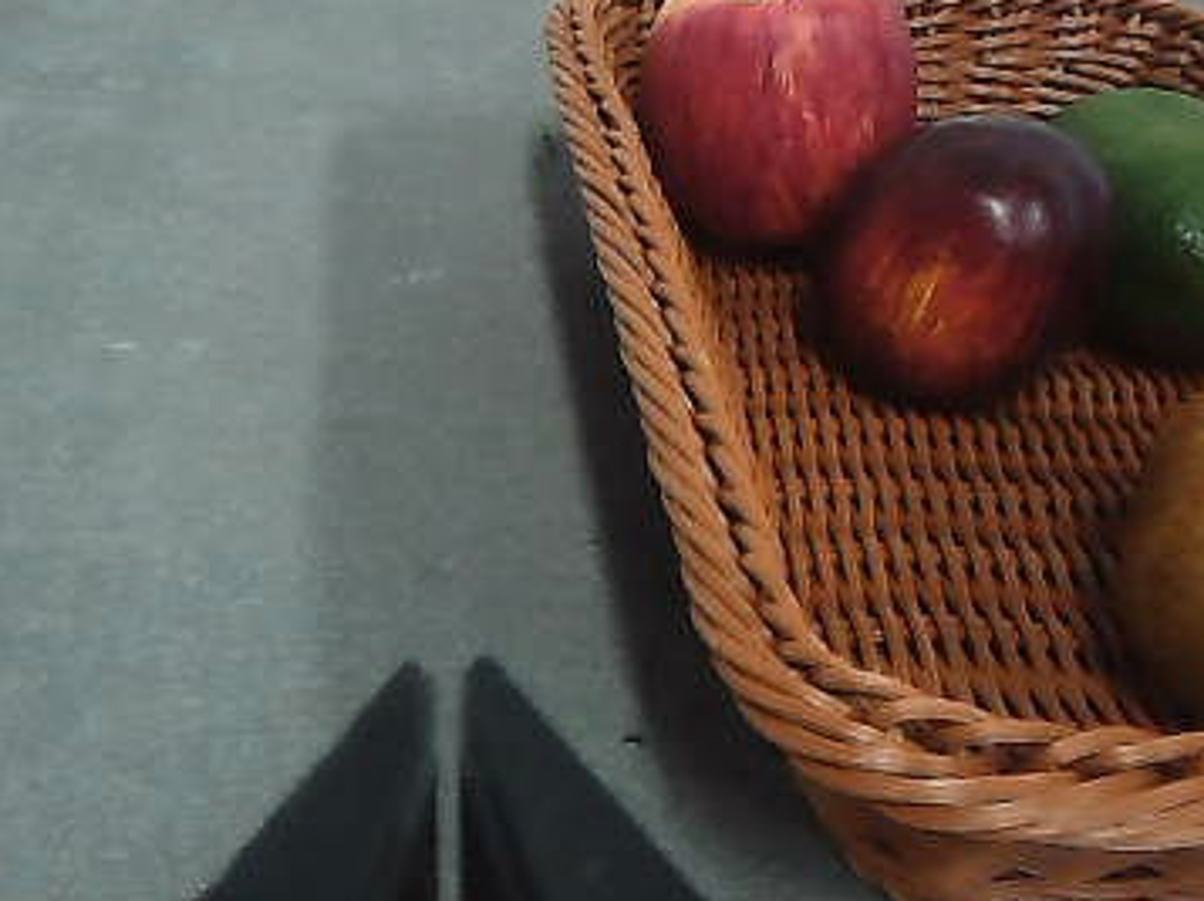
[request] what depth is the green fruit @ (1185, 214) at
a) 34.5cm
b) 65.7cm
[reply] a
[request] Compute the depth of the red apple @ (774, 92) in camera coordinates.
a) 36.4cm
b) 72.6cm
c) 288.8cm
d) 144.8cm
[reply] a
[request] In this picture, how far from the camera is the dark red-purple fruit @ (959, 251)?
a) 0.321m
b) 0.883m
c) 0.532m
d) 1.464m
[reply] a
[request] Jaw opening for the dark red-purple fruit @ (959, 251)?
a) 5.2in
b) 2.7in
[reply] b
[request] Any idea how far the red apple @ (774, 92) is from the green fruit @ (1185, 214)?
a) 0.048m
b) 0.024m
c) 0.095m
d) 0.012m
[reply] c
